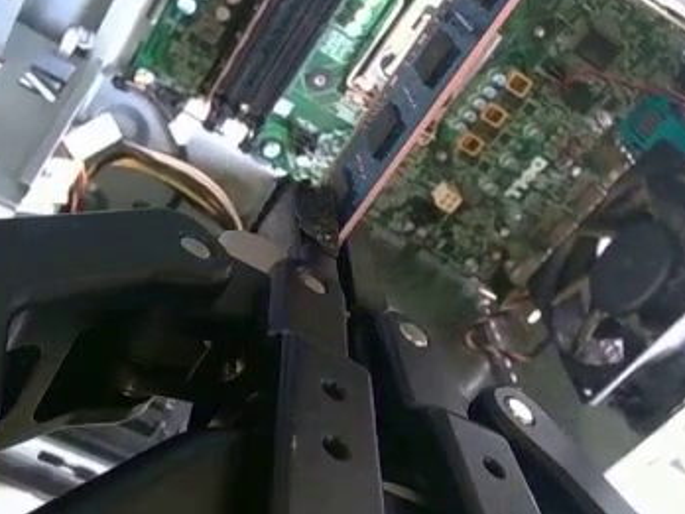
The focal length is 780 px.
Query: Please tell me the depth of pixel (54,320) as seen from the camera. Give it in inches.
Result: around 3.5 inches
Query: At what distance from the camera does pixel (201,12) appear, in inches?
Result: around 14.1 inches
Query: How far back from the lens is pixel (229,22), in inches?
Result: around 14.1 inches
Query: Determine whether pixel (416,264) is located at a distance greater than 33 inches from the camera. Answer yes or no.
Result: no
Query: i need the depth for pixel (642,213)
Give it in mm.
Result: around 346 millimeters
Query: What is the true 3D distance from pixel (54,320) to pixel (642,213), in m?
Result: around 0.306 meters
